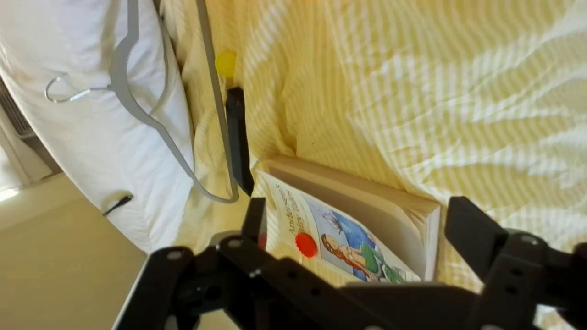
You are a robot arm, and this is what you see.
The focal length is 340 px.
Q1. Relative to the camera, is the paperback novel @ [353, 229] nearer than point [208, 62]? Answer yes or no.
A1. yes

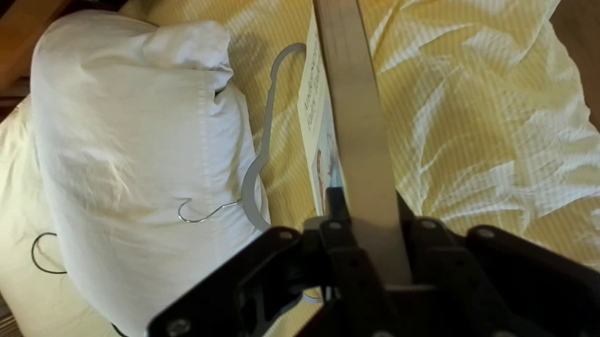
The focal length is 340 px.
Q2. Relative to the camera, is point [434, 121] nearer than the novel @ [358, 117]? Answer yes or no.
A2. no

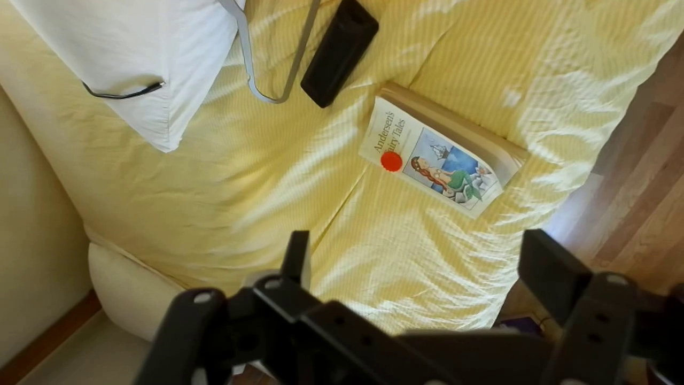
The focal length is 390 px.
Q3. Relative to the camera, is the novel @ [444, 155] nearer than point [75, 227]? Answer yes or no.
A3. yes

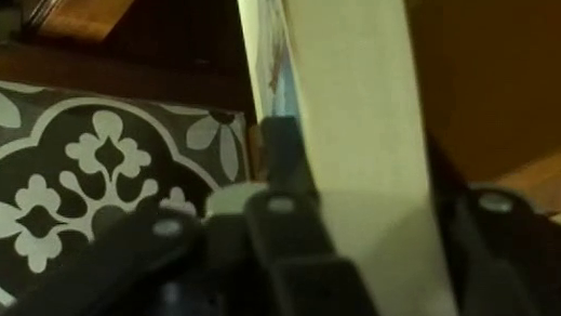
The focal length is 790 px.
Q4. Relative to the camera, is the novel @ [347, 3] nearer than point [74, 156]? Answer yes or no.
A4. yes

